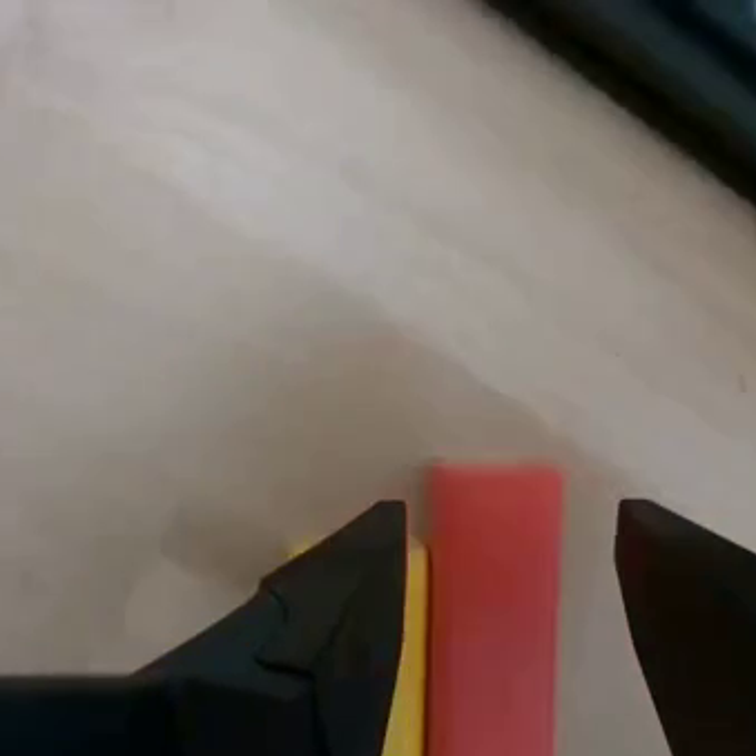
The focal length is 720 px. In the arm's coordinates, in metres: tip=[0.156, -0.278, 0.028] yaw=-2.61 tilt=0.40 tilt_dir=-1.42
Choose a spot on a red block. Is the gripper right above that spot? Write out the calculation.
Red block: at (493, 603)
Where the gripper would land: (482, 503)
Error right in the image ≈ 0.002 m
Error up in the image ≈ -0.020 m
Image right, in the arm's axes = (cos(yaw), sin(yaw)) = (cos(-2.61), sin(-2.61)) = (-0.862, -0.507)
Image up, in the arm's axes = (-sin(yaw), cos(yaw)) = (0.507, -0.862)
Move = error right * image right + error up * image up = 0.002 * (-0.862, -0.507) + (-0.020) * (0.507, -0.862) = (-0.012, 0.016) m
Target = tip + move = (0.156, -0.278) + (-0.012, 0.016) = (0.144, -0.262) m
Length of the move = sqrt((-0.012)^2 + 0.016^2) = 0.02000 m
Lined up (within 0.02 m)? 0.02000 >= 0.02, so no
